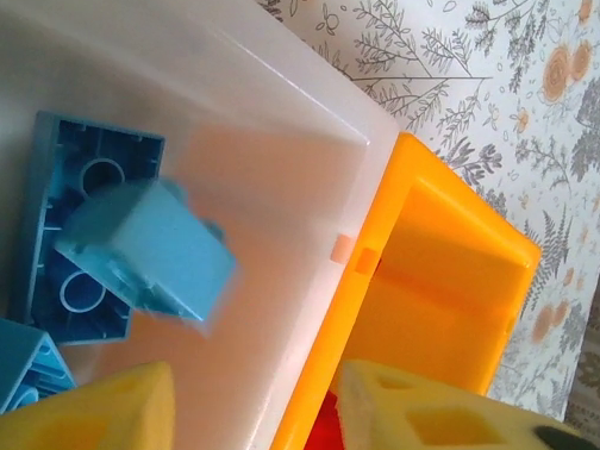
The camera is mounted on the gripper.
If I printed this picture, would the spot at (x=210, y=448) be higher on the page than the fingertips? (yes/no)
No.
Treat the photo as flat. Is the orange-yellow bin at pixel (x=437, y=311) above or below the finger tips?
The orange-yellow bin at pixel (x=437, y=311) appears above the finger tips in the photo.
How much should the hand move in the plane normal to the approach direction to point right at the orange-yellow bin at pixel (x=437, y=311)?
Move 8.1 cm right and 5.6 cm down.
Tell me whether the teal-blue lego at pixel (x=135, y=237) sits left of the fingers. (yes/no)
yes
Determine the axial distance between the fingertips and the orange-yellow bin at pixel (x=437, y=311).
9.4 cm or so.
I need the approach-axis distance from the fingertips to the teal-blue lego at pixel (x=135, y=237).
That'd be 2.2 cm.
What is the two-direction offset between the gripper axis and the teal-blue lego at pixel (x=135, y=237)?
It's 2.8 cm left and 2.1 cm up.
